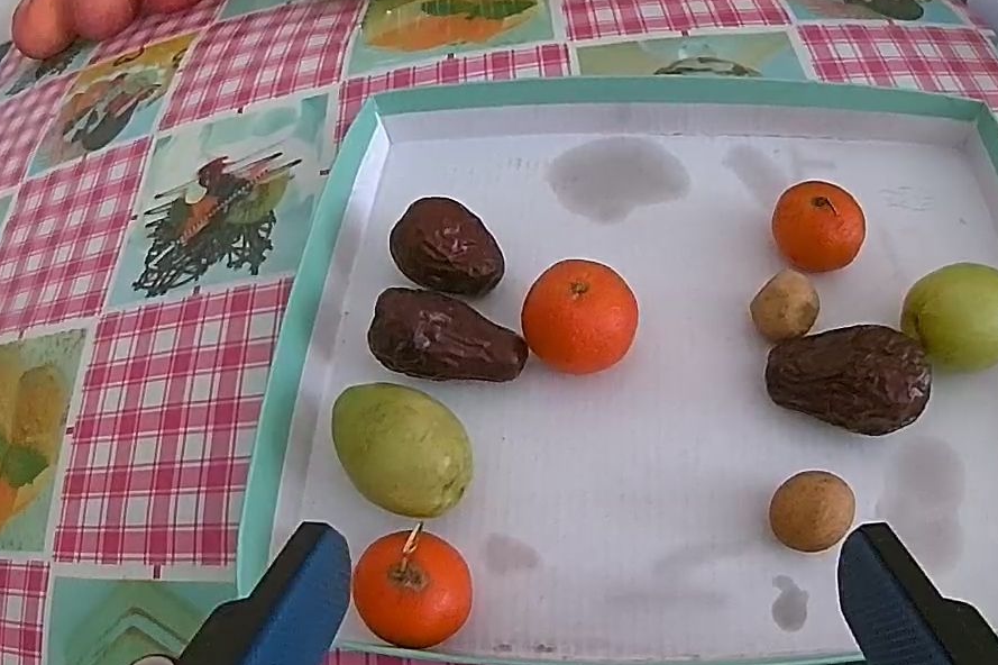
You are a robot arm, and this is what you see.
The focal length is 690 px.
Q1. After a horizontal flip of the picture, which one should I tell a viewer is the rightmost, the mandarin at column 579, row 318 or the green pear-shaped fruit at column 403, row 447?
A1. the green pear-shaped fruit

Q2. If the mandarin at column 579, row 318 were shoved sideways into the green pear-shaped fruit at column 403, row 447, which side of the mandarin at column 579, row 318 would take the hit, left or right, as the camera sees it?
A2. left

